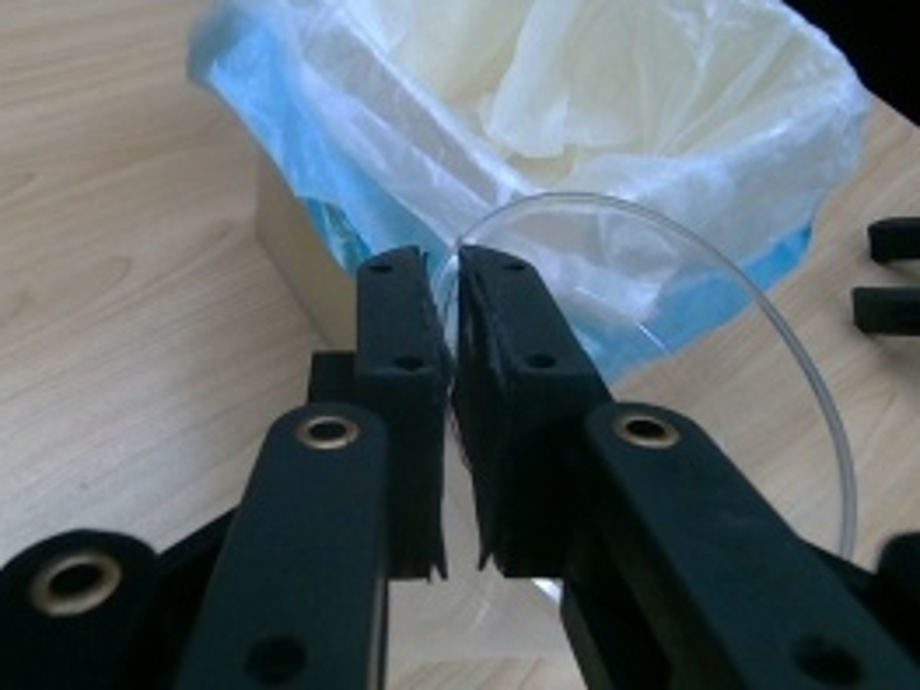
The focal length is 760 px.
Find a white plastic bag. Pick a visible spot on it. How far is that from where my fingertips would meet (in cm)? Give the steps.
Where the fingertips would meet: pixel (428, 320), depth ≈ 11.4 cm
White plastic bag: pixel (480, 43), depth ≈ 35.0 cm
Forward = object depth − fingertip depth = 35.0 − 11.4 = 23.6 cm
Right of the fingertips ≈ 4.4 cm
Down from the fingertips ≈ -11.2 cm
Total distance = √(forward² + right² + down²) = √(23.6² + 4.4² + (-11.2)²) = 26.5 cm
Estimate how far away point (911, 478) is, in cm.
33.3
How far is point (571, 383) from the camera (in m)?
0.080
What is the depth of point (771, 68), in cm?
26.5
